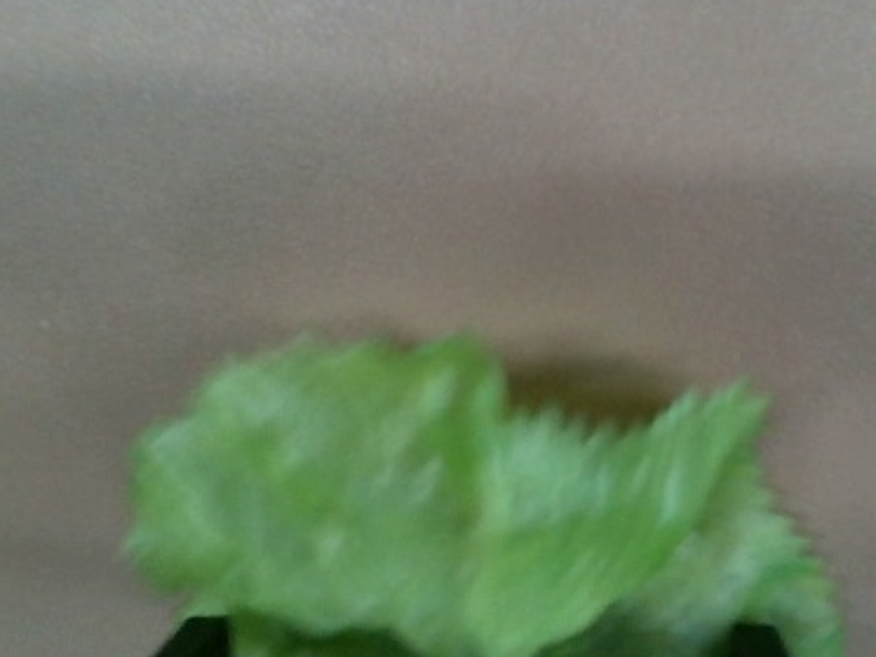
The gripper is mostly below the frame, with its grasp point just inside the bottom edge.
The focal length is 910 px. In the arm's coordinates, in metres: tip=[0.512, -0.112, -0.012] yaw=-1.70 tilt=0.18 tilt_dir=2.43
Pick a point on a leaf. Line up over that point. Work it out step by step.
Leaf: at (484, 622)
Where the gripper would land: (486, 648)
Offset right in the image ≈ 0.005 m
Offset up in the image ≈ 0.029 m
Image right, in the arm's axes = (cos(yaw), sin(yaw)) = (cos(-1.70), sin(-1.70)) = (-0.129, -0.992)
Image up, in the arm's axes = (-sin(yaw), cos(yaw)) = (0.992, -0.129)
Move = offset right × image right + offset up × image up = 0.005 × (-0.129, -0.992) + 0.029 × (0.992, -0.129) = (0.028, -0.009) m
New position = tip + move = (0.512, -0.112) + (0.028, -0.009) = (0.540, -0.121) m
Length of the move = √(0.028² + (-0.009)²) = 0.029 m
Lined up already (within 0.02 m)? 0.029 ≥ 0.02, so no
